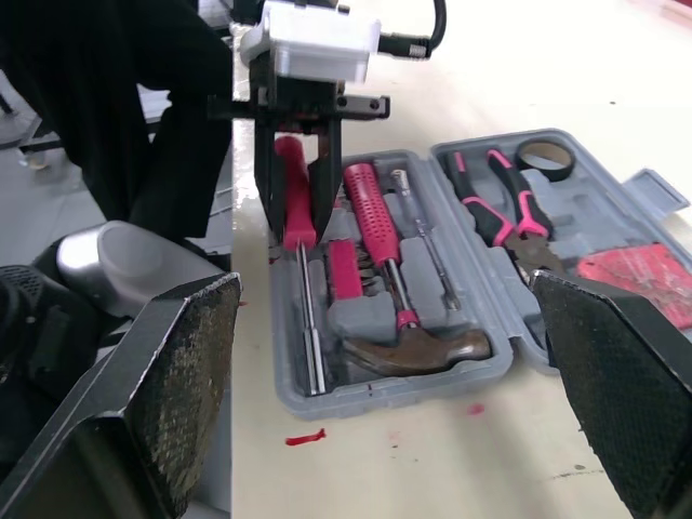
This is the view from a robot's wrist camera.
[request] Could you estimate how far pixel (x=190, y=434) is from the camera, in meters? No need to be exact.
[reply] 0.07
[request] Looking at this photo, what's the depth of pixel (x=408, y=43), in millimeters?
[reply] 196
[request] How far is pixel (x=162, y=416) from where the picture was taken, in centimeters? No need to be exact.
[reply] 6
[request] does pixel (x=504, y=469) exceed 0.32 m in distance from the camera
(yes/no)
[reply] no
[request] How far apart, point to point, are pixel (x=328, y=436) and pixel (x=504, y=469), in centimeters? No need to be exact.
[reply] 8
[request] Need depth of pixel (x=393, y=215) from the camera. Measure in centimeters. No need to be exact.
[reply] 30
